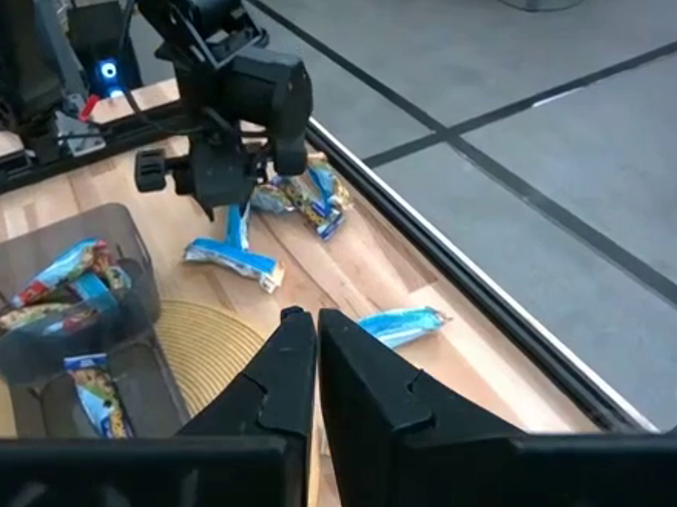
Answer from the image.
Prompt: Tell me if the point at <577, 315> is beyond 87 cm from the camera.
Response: Yes.

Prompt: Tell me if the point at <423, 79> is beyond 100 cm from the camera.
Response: Yes.

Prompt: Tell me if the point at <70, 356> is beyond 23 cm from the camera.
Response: Yes.

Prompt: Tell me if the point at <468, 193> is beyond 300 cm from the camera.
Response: No.

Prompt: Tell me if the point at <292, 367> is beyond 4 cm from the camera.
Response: Yes.

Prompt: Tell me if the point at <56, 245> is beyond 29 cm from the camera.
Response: Yes.

